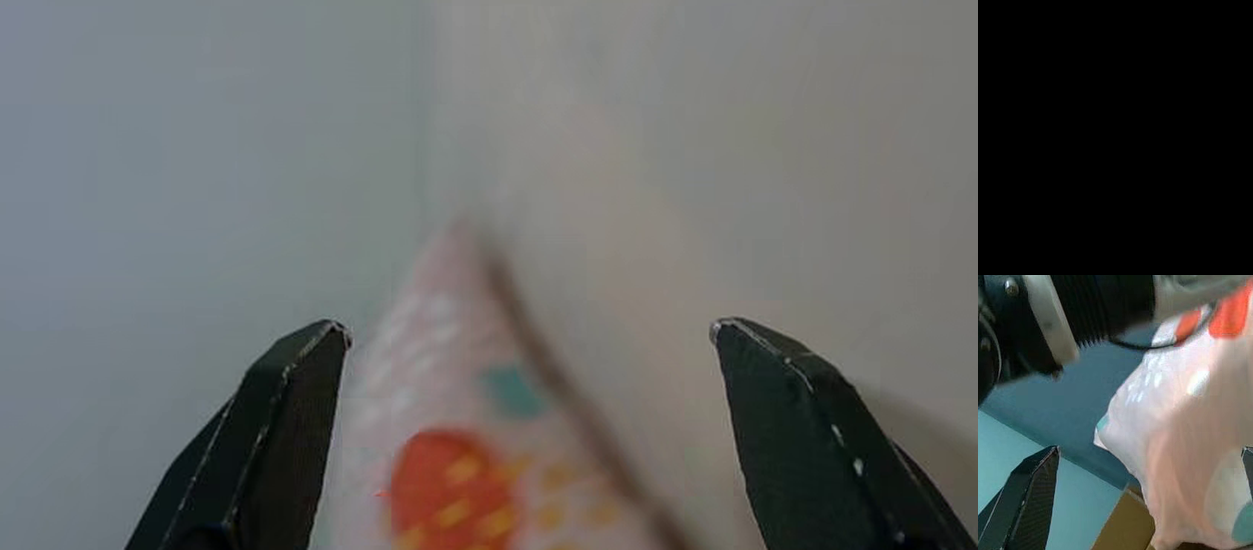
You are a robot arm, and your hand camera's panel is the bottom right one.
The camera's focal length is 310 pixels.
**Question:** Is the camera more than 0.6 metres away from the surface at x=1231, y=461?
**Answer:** no

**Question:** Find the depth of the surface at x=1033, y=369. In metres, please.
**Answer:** 0.135 metres

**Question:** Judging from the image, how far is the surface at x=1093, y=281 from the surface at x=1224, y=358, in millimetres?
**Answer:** 161 millimetres

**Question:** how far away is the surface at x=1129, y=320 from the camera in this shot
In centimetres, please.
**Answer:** 13.3 centimetres

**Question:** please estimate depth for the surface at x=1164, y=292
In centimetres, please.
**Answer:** 12.8 centimetres

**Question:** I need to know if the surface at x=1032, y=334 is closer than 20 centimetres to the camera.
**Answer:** yes

